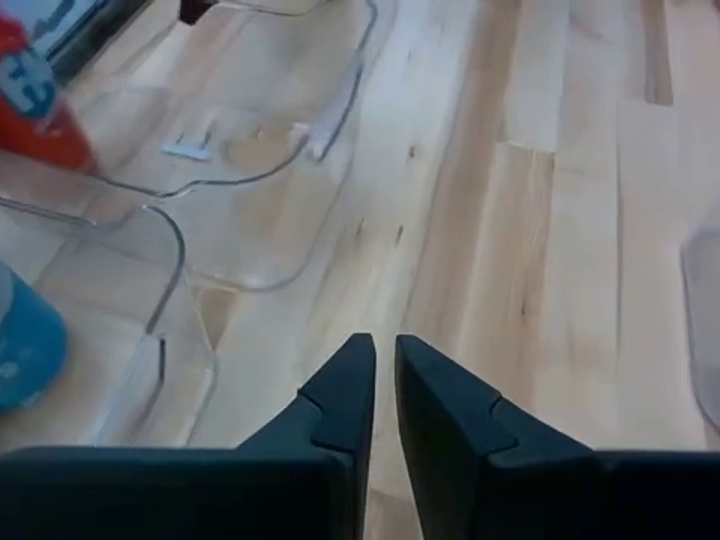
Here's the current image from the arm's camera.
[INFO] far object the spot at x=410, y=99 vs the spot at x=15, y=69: the spot at x=410, y=99
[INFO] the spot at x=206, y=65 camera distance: 0.423 meters
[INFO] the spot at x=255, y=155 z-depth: 0.363 meters
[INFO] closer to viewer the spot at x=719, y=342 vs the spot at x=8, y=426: the spot at x=8, y=426
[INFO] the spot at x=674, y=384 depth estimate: 0.271 meters
